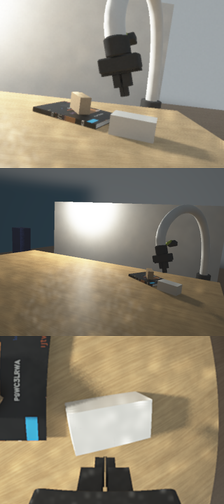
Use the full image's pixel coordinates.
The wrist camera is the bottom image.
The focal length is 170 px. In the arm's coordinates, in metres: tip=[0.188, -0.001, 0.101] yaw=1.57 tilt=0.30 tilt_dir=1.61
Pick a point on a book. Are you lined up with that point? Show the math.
Book: pixel (1, 372)
Where the gripper would land: (93, 440)
Error right in the picture ≈ -0.107 m
Error up in the picture ≈ 0.089 m
Picture right, in the arm's axes = (cos(yaw), sin(yaw)) = (cos(1.57), sin(1.57)) = (0.001, 1.000)
Picture up, in the arm's axes = (-sin(yaw), cos(yaw)) = (-1.000, 0.001)
Move = error right × picture right + error up × picture up = -0.107 × (0.001, 1.000) + 0.089 × (-1.000, 0.001) = (-0.089, -0.107) m
Goal = tip + move = (0.188, -0.001) + (-0.089, -0.107) = (0.099, -0.108) m
Distance to move = √((-0.089)² + (-0.107)²) = 0.139 m
Lined up (within 0.02 m)? 0.139 ≥ 0.02, so no
